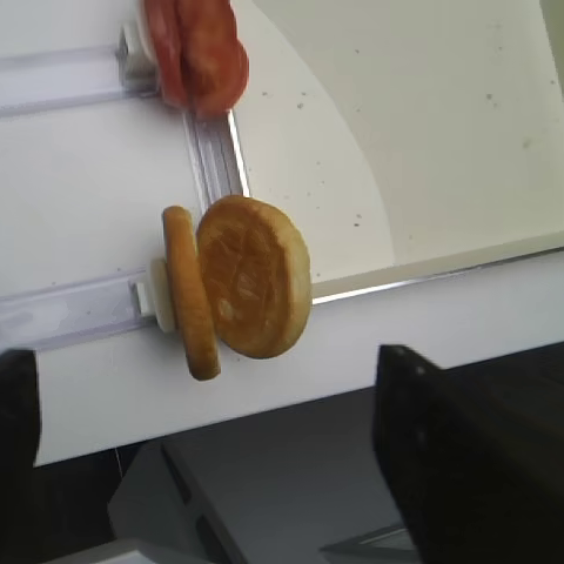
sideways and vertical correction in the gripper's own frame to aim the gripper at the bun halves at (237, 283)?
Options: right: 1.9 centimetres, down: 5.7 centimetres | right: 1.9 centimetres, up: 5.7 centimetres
right: 1.9 centimetres, down: 5.7 centimetres
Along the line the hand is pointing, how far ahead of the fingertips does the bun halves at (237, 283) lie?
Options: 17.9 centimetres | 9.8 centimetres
17.9 centimetres
